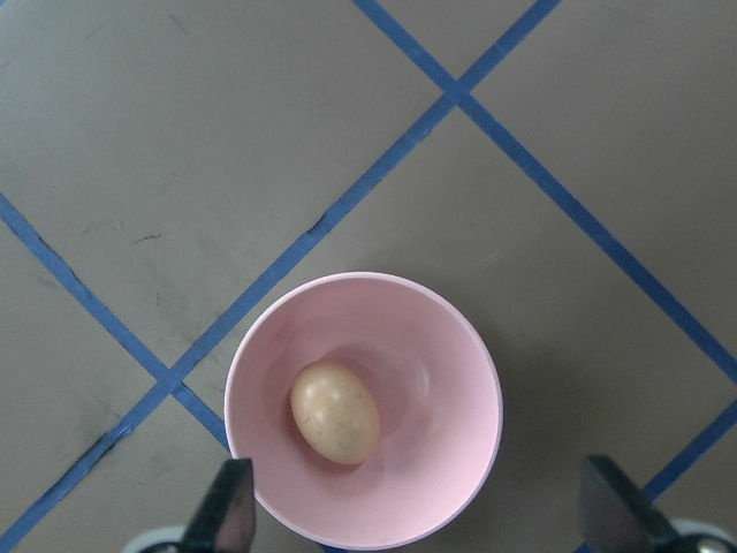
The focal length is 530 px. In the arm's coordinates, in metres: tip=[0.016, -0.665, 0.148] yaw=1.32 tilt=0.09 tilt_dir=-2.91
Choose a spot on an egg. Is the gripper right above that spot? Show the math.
Egg: at (334, 406)
Spot straight below the gripper: (404, 371)
Error right in the picture: about -0.036 m
Error up in the picture: about -0.011 m
Picture right, in the arm's axes = (cos(yaw), sin(yaw)) = (cos(1.32), sin(1.32)) = (0.248, 0.969)
Picture up, in the arm's axes = (-sin(yaw), cos(yaw)) = (-0.969, 0.248)
Move = error right * picture right + error up * picture up = -0.036 * (0.248, 0.969) + (-0.011) * (-0.969, 0.248) = (0.002, -0.038) m
Target = tip + move = (0.016, -0.665) + (0.002, -0.038) = (0.018, -0.703) m
Length of the move = sqrt(0.002^2 + (-0.038)^2) = 0.038 m
Lined up (within 0.02 m)? 0.038 >= 0.02, so no
